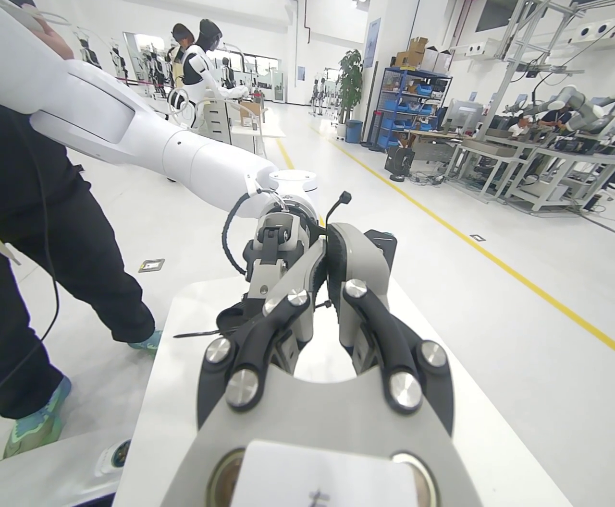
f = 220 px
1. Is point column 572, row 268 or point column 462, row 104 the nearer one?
Point column 572, row 268
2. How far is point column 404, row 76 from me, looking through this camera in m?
4.17 m
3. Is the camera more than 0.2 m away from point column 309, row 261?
No
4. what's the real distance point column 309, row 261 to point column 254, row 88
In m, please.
7.08 m
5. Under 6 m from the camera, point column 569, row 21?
Yes
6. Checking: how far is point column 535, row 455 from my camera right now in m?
0.89 m
